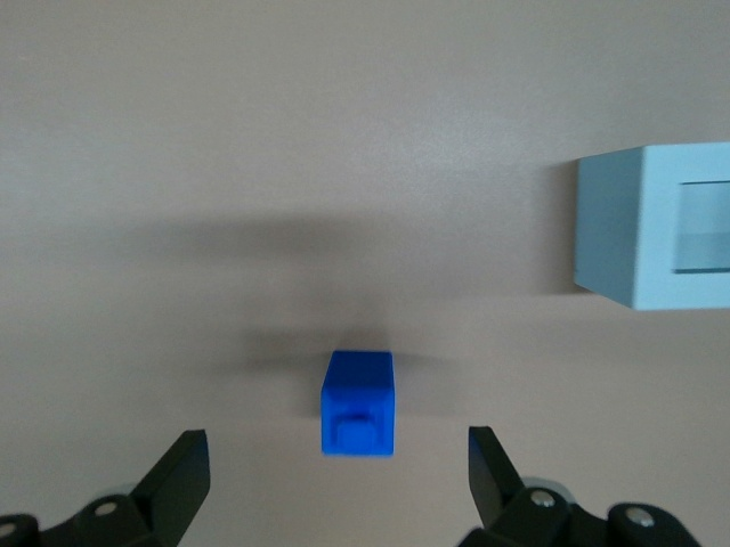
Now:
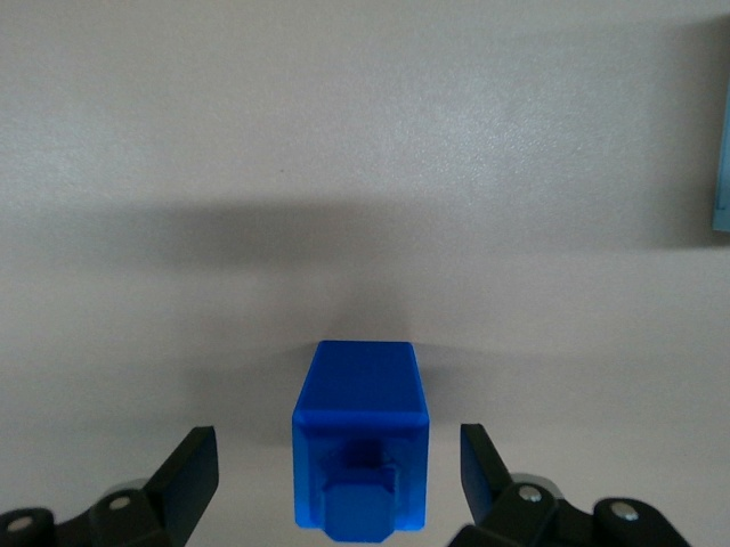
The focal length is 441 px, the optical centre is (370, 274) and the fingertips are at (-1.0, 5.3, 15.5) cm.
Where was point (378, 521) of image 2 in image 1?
[366, 445]
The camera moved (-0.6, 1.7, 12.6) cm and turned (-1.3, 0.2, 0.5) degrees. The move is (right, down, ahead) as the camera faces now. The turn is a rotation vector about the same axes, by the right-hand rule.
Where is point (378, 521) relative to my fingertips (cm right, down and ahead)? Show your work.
Same point in image 1: (366, 445)
Lens distortion: small
With the camera's turn undone = (366, 445) rotated by (1.3, -0.2, -0.5) degrees = (366, 434)
Parallax in y = 434 - 521 = -87 px
Pixels from centre = 434 - 274 = 160 px
Depth = (focal length * move down - pixels from centre * move ahead) / parallax = (441 * 1.7 - 160 * 12.6) / (-87) = (749.7 - 2016) / (-87) = -1266.3 / (-87) = 14.6 cm
Right of the camera = (x - centre x) * depth / focal length = (378 - 370) * 14.6 / 441 = 0.3 cm
Down from the camera = (y - centre y) * depth / focal length = (521 - 274) * 14.6 / 441 = 8.2 cm
Offset = (right, down, depth) - fingertips = (0.3, 8.2, 14.6) - (-1.0, 5.3, 15.5) = (1.3, 2.9, -0.9) cm
Between the fingers? no
